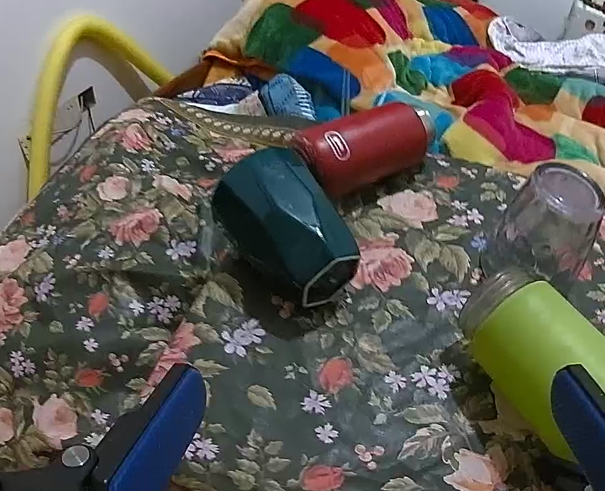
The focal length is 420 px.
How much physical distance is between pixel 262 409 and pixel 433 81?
0.71m

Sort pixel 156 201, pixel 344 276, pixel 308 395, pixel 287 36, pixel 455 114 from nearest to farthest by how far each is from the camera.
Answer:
pixel 308 395 → pixel 344 276 → pixel 156 201 → pixel 455 114 → pixel 287 36

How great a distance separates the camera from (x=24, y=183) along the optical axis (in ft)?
3.43

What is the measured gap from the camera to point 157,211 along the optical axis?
0.38m

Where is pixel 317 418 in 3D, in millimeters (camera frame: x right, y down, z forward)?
(6, 96, 219)

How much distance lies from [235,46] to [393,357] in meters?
0.73

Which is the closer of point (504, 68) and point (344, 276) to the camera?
point (344, 276)

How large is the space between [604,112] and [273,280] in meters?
0.74

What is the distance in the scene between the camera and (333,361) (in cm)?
24.3

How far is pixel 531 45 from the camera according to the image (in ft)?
2.74

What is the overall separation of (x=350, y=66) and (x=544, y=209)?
0.49 metres

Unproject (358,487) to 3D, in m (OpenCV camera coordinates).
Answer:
(0.024, 0.125, 0.190)

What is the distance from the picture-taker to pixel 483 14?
919 mm

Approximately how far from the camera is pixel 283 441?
210 mm

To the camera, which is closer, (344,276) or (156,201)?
(344,276)

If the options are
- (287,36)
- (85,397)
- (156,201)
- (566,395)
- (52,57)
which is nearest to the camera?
(566,395)

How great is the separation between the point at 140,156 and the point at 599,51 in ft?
3.36

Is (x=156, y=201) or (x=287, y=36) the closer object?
(x=156, y=201)

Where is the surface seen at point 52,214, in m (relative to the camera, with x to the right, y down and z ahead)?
(-0.280, -0.034, 0.402)

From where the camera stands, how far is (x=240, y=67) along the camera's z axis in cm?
79.0

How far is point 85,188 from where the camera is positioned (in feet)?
1.34

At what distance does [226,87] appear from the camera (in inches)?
28.62

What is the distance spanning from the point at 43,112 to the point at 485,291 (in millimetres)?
1207
